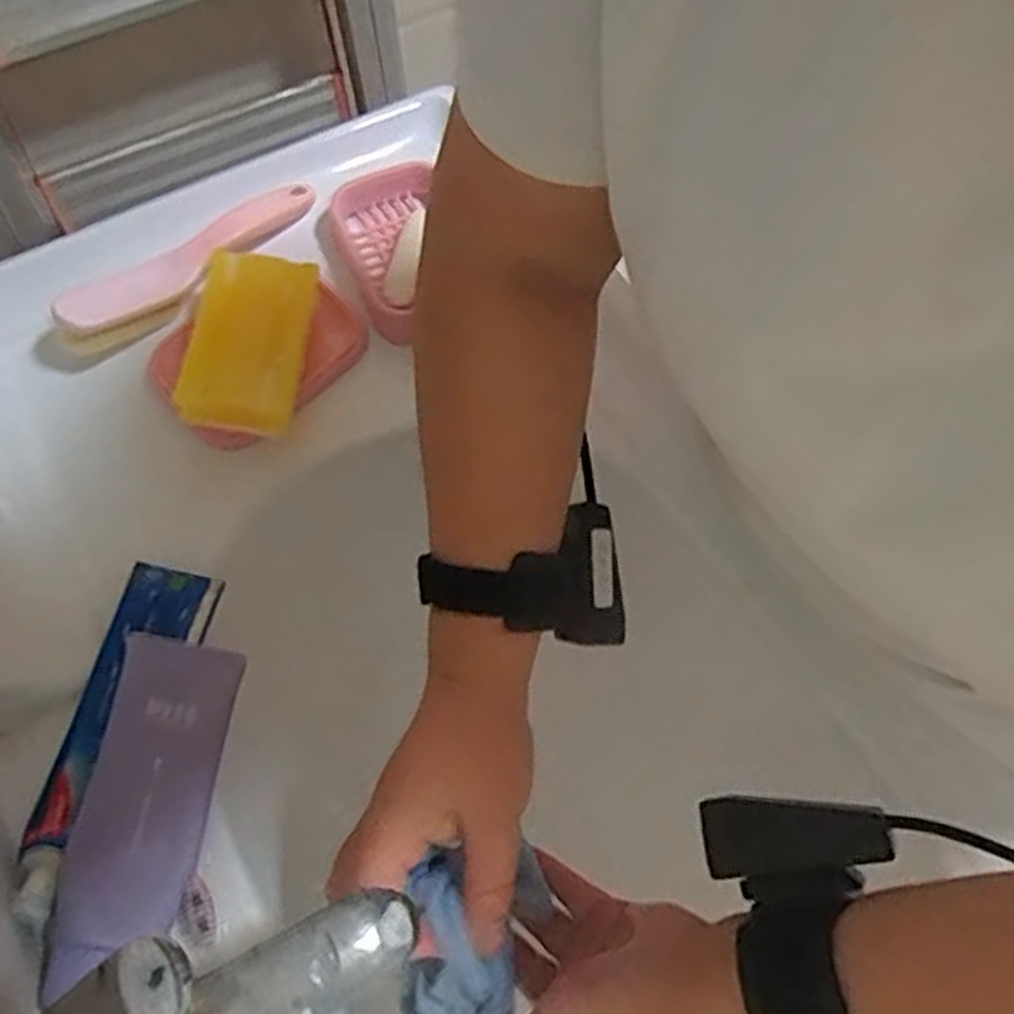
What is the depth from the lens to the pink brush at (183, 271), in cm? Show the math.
Edge pixels: (53, 331), (314, 200)
True size across the line of sight ≈ 19.4 cm
Size in pixels = sqrt((314 - 53)^2 + (331 - 200)^2) = 292 px
Focal length ≈ 830 px
Distance from the camera = focal length * true size / size in pixels = 830 * 19.4 / 292 = 55.1 cm
